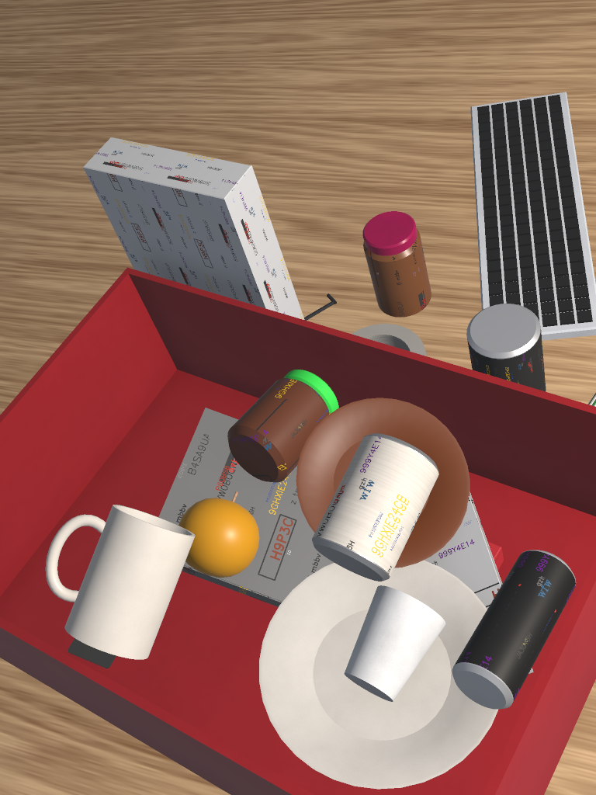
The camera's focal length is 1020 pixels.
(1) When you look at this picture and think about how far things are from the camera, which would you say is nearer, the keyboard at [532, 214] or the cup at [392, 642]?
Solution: The cup
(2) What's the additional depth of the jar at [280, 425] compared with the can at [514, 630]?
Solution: Approximately 14.1 cm
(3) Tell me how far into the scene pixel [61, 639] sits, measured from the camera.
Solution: Approximately 105.6 cm
